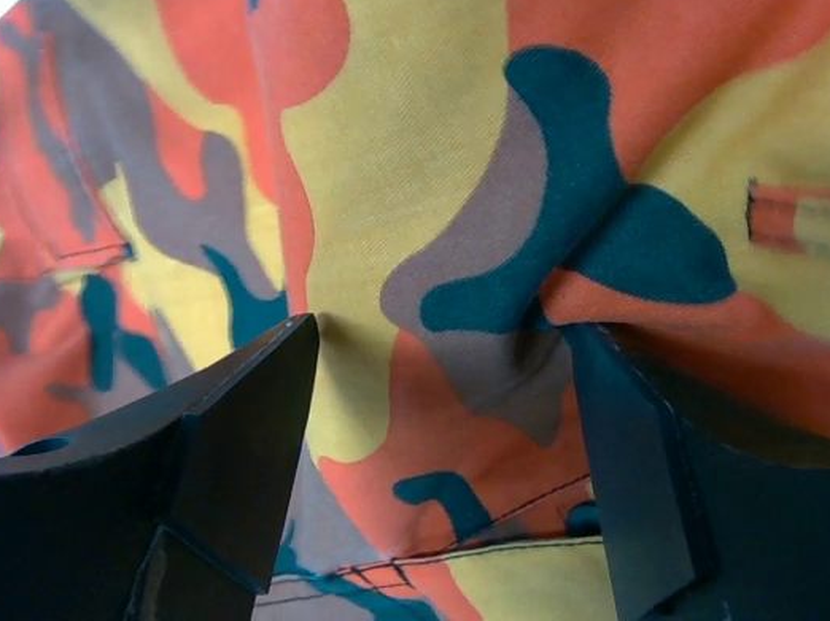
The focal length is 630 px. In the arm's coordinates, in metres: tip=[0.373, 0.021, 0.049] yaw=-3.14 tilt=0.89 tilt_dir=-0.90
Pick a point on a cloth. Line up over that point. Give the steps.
Cloth: pixel (480, 96)
Going straight down, the gripper lands at: (443, 325)
Error right in the image ≈ 0.023 m
Error up in the image ≈ 0.053 m
Image right, in the arm's axes = (cos(yaw), sin(yaw)) = (cos(-3.14), sin(-3.14)) = (-1.000, -0.002)
Image up, in the arm's axes = (-sin(yaw), cos(yaw)) = (0.002, -1.000)
Move = error right · image right + error up · image up = 0.023 · (-1.000, -0.002) + 0.053 · (0.002, -1.000) = (-0.023, -0.053) m
Goal = tip + move = (0.373, 0.021) + (-0.023, -0.053) = (0.350, -0.032) m
Distance to move = √((-0.023)² + (-0.053)²) = 0.058 m
Lined up already (within 0.02 m)? 0.058 ≥ 0.02, so no
